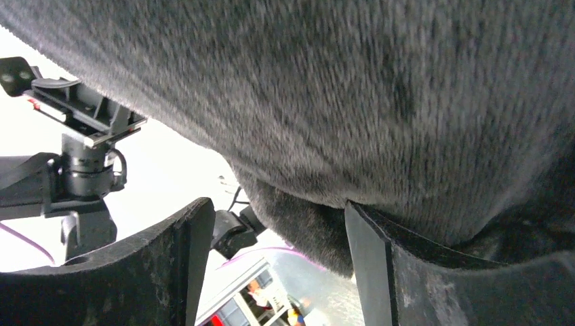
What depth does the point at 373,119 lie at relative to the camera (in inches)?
3.17

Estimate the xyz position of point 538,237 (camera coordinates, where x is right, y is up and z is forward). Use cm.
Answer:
(9.4, -2.7, 10.9)

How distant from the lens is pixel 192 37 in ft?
0.240

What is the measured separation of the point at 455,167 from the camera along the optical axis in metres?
0.086

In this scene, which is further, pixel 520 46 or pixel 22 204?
pixel 22 204

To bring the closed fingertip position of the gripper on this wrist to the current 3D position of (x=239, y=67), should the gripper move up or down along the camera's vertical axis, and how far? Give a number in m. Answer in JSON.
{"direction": "up", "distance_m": 0.044}

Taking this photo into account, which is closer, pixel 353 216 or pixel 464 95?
pixel 464 95

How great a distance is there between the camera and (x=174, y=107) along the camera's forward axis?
0.299 ft

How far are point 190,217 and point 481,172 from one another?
100 mm

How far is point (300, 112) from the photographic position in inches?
3.30

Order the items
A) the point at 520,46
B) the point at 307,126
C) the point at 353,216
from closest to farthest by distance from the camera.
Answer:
the point at 520,46 < the point at 307,126 < the point at 353,216

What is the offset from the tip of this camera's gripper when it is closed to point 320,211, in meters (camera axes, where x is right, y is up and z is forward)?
(0.021, -0.005, 0.002)

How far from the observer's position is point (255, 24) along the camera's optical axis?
0.069 meters

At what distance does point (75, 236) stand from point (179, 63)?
1.269 ft

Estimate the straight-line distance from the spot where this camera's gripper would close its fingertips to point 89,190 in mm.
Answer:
320

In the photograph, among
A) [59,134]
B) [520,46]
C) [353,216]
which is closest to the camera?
[520,46]

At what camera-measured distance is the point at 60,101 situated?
11.88 inches

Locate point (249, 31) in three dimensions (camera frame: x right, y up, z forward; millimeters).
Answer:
(-9, 32, 71)

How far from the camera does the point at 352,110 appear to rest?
0.080 metres

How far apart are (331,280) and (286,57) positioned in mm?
581

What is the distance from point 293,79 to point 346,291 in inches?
22.02

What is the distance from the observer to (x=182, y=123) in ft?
0.321

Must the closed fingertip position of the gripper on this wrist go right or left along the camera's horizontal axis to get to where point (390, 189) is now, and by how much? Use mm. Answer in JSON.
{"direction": "right", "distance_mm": 40}

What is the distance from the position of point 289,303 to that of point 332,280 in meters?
0.421

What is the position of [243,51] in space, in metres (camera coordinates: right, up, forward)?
(-0.011, 0.028, 0.074)

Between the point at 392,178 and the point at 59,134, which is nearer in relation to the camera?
the point at 392,178

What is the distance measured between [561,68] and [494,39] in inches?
0.66
